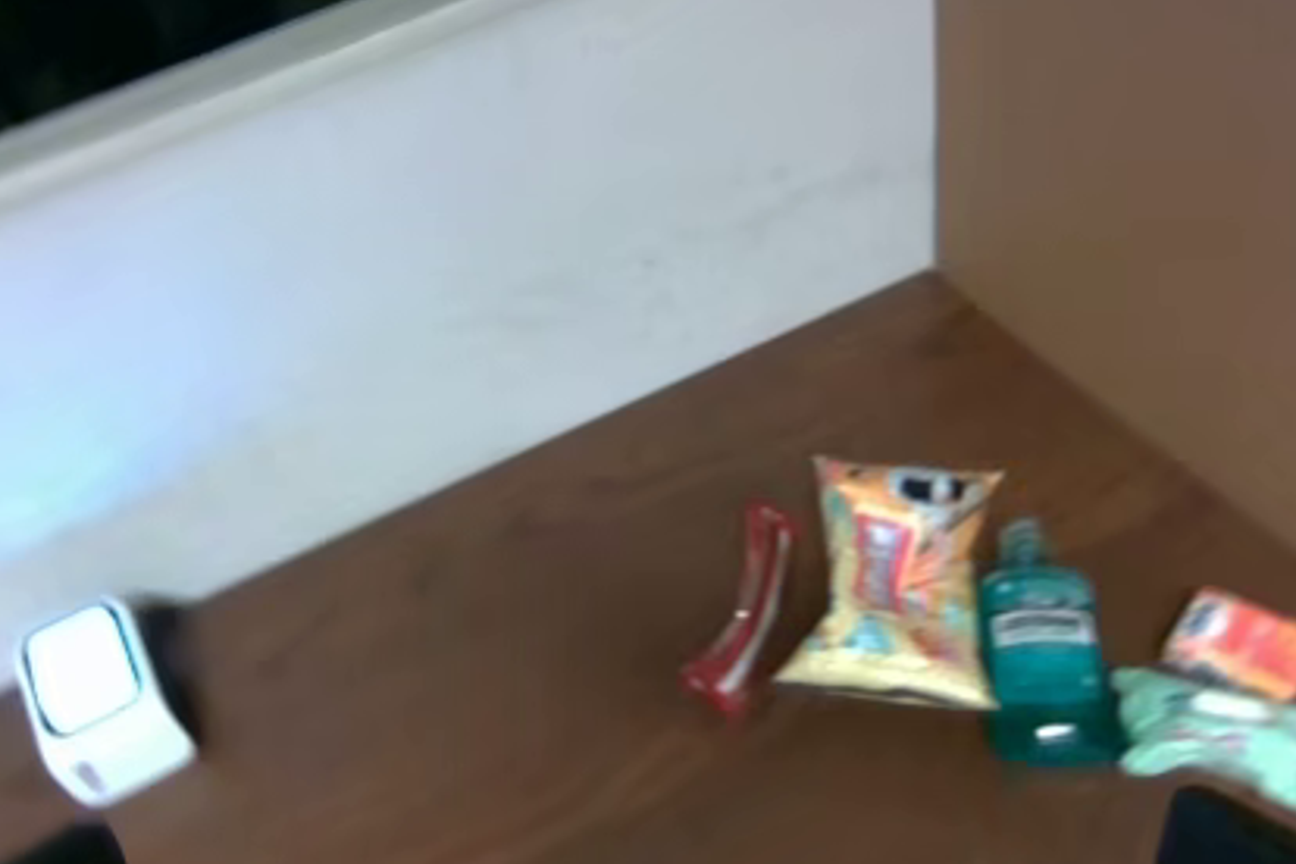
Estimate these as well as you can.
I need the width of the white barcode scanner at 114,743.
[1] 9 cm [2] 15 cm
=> [1] 9 cm
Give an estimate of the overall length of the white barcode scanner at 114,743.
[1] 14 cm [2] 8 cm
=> [1] 14 cm
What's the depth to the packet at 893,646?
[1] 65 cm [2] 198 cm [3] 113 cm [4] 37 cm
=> [1] 65 cm
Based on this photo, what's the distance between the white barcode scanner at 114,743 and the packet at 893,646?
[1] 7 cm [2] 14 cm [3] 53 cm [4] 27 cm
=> [3] 53 cm
